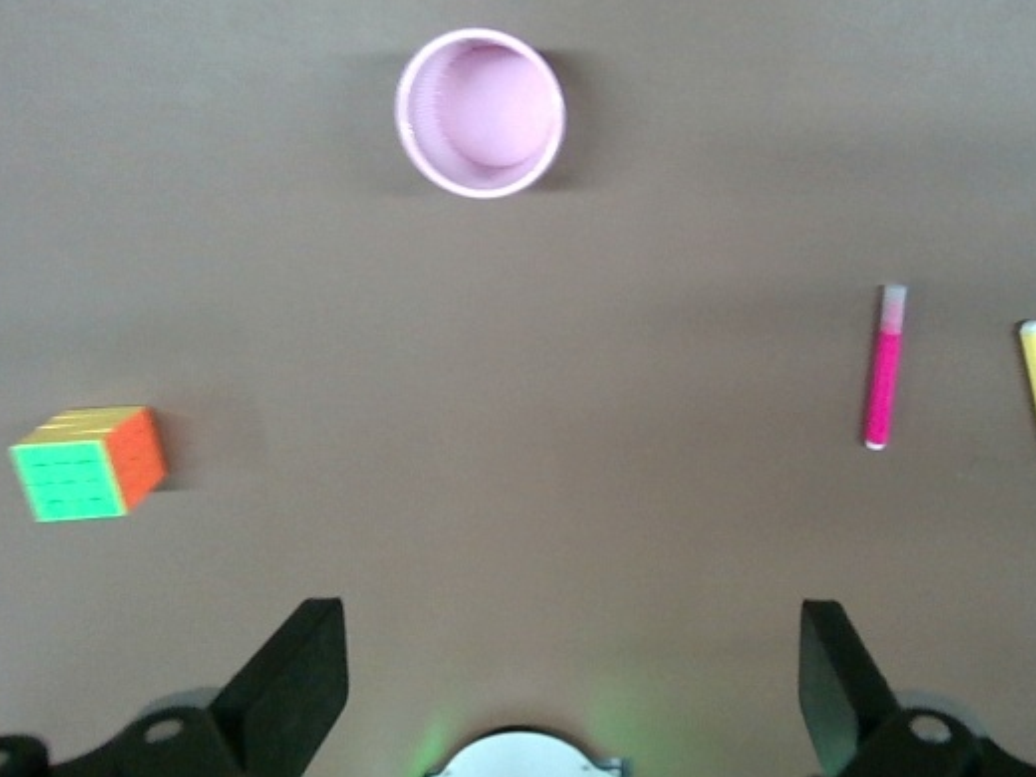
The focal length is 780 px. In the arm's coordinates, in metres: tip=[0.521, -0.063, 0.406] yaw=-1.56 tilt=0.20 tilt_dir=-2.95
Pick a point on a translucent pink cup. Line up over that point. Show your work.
Translucent pink cup: pixel (481, 110)
Where the gripper would land: (585, 284)
Gap right in the picture ≈ -0.064 m
Gap up in the picture ≈ 0.122 m
Picture right, in the arm's axes = (cos(yaw), sin(yaw)) = (cos(-1.56), sin(-1.56)) = (0.011, -1.000)
Picture up, in the arm's axes = (-sin(yaw), cos(yaw)) = (1.000, 0.011)
Move = gap right × picture right + gap up × picture up = -0.064 × (0.011, -1.000) + 0.122 × (1.000, 0.011) = (0.121, 0.065) m
Target = tip + move = (0.521, -0.063) + (0.121, 0.065) = (0.642, 0.002) m
Length of the move = √(0.121² + 0.065²) = 0.137 m
Already lined up (within 0.02 m)? 0.137 ≥ 0.02, so no
